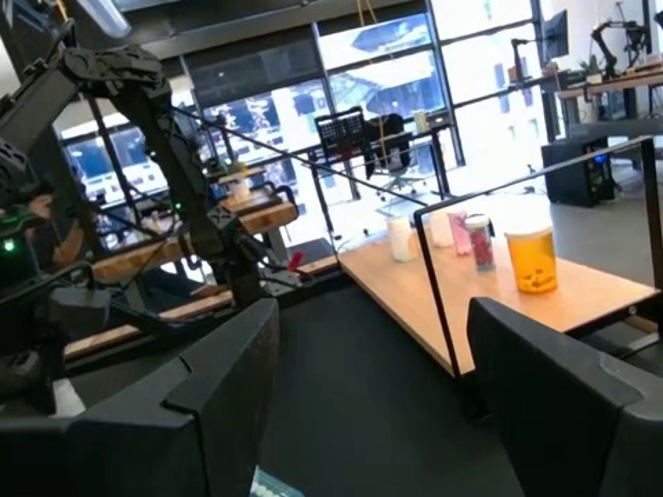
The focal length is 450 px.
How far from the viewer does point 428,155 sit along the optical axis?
12.317 feet

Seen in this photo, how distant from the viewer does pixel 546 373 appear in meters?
0.073

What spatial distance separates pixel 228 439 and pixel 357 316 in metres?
0.542

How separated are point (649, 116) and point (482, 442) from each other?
3287mm

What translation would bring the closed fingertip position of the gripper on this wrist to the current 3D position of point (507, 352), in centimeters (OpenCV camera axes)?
(2.1, 0.3, -2.4)

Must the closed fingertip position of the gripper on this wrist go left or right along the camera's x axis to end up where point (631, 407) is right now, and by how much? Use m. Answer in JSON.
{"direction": "right", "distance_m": 0.026}

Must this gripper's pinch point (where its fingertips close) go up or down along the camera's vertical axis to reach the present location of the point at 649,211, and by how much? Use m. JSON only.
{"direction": "up", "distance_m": 0.047}

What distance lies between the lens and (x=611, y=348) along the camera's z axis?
1.262 feet

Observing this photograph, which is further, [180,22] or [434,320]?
[180,22]

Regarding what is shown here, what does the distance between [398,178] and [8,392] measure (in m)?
3.338

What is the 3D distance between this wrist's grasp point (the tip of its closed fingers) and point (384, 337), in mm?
434

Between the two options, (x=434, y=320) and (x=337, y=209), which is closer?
(x=434, y=320)

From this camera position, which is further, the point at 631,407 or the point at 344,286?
the point at 344,286

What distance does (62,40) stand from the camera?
0.530 metres

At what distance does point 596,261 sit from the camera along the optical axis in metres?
2.321

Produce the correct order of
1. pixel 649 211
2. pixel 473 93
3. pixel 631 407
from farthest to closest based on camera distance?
pixel 473 93 > pixel 649 211 > pixel 631 407

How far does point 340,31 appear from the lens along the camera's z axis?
403.0 centimetres

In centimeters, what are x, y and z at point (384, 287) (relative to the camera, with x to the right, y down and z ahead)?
(6.6, 4.8, 55.2)

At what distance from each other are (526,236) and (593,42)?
3.551m

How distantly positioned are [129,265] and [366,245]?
3.931 ft

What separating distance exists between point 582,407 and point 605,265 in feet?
8.497

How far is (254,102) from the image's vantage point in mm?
4053

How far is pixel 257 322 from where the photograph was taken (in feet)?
0.297

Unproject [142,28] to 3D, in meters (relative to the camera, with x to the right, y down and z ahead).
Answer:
(-1.617, -1.892, 3.834)

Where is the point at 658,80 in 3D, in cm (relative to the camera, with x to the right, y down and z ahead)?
(186.8, -95.9, 247.5)

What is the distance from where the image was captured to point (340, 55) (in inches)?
160.05

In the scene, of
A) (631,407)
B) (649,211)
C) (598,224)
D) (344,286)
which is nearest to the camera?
(631,407)
